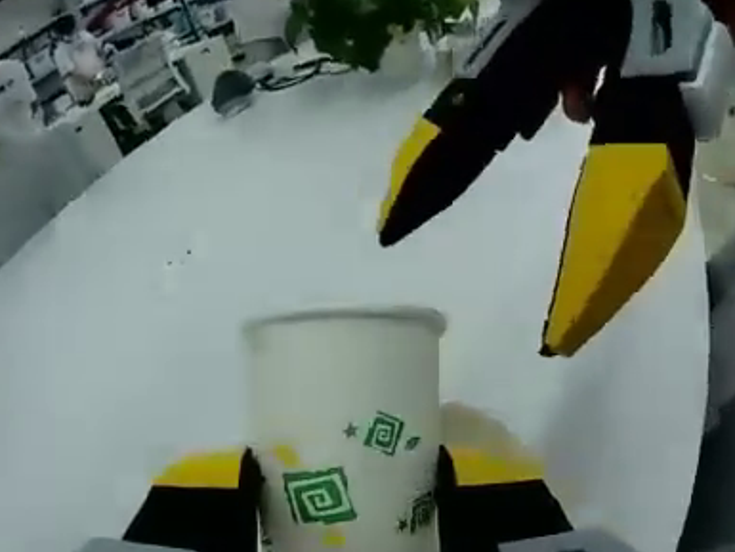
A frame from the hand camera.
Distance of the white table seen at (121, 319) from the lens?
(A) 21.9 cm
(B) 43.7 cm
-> B
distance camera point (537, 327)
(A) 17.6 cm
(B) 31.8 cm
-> B
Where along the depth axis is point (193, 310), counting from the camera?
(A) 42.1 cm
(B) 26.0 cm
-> A
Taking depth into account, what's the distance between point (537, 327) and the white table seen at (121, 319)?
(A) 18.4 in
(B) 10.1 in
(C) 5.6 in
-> A
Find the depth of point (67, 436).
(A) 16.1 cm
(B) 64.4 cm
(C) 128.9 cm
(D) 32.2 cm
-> D
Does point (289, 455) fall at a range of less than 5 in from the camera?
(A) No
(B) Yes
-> B
